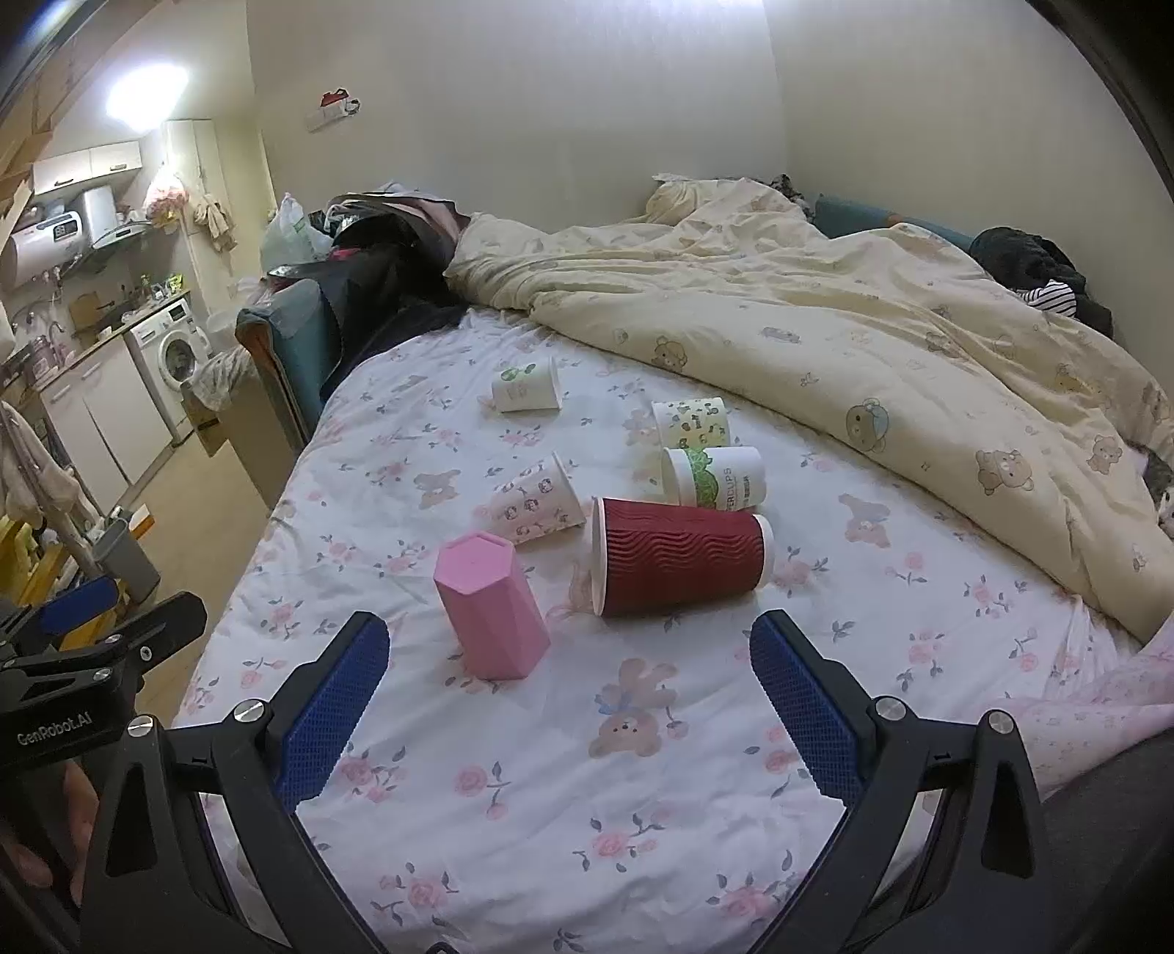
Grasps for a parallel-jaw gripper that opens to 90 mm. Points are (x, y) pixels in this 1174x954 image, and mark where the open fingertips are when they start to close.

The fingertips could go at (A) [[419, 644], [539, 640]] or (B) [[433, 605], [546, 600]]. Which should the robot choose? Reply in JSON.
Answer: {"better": "B", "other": "slips"}

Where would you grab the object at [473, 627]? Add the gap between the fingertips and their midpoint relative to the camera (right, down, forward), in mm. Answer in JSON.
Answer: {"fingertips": [[434, 620], [540, 574]], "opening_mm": 75, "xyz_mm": [-51, 70, 277]}

